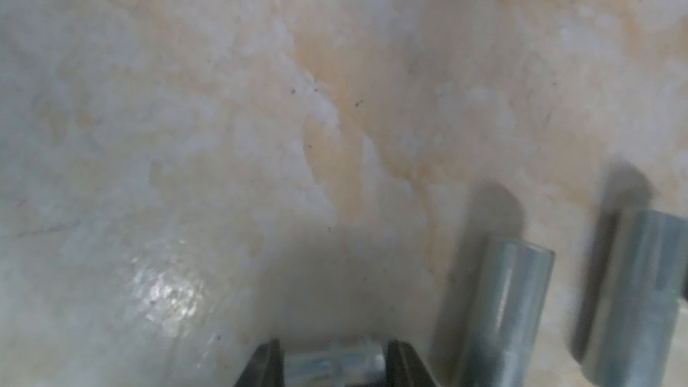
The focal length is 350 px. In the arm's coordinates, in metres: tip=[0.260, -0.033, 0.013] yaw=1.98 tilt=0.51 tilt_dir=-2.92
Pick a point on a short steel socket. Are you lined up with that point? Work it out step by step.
Short steel socket: pixel (332, 384)
Where the gripper would land: (343, 359)
Gap right in the picture ≈ -0.004 m
Gap up in the picture ≈ -0.002 m
Picture right, in the arm's axes = (cos(yaw), sin(yaw)) = (cos(1.98), sin(1.98)) = (-0.398, 0.917)
Picture up, in the arm's axes = (-sin(yaw), cos(yaw)) = (-0.917, -0.398)
Move = gap right * picture right + gap up * picture up = -0.004 * (-0.398, 0.917) + (-0.002) * (-0.917, -0.398) = (0.003, -0.003) m
Target = tip + move = (0.260, -0.033) + (0.003, -0.003) = (0.263, -0.036) m
Distance to move = sqrt(0.003^2 + (-0.003)^2) = 0.004 m
Lined up (within 0.02 m)? 0.004 < 0.02, so yes
